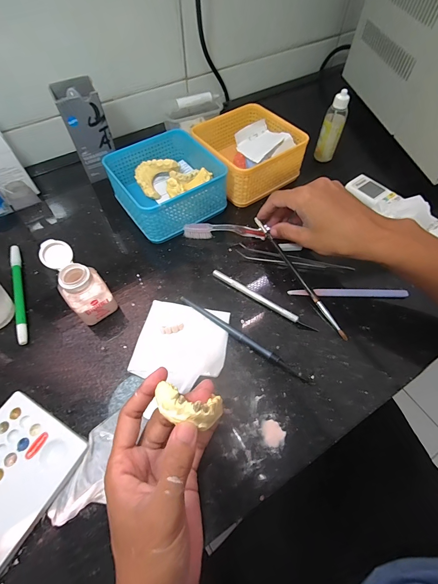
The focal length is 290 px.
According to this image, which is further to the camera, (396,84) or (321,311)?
(396,84)

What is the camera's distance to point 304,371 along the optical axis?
0.300 metres

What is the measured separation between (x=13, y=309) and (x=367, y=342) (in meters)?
0.401

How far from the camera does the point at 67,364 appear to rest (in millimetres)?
306

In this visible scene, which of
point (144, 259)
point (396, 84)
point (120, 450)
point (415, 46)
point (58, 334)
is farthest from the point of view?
point (396, 84)

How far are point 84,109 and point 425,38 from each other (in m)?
0.488

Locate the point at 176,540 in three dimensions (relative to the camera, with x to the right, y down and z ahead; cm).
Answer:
(-2.6, 15.3, 17.7)

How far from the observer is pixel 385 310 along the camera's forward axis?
0.335m

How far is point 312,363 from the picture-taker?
30.4cm

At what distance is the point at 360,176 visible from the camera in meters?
0.463

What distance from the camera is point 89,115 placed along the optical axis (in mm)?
387

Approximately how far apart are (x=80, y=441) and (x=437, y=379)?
0.648 m

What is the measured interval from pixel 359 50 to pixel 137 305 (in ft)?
2.075

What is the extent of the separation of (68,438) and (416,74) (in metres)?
0.652

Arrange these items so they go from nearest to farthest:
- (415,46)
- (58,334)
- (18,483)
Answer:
1. (18,483)
2. (58,334)
3. (415,46)

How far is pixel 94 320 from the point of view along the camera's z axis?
0.320 m

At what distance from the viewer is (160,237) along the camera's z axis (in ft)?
1.250

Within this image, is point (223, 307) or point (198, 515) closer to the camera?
point (198, 515)

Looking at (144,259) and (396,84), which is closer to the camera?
(144,259)

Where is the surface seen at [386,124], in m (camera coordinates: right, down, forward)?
(0.298, -0.297, 0.510)

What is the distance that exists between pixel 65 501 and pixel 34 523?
25 mm

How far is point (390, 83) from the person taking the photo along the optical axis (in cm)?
48.8

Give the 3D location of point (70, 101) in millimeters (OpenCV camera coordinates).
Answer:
(-189, -242, 367)
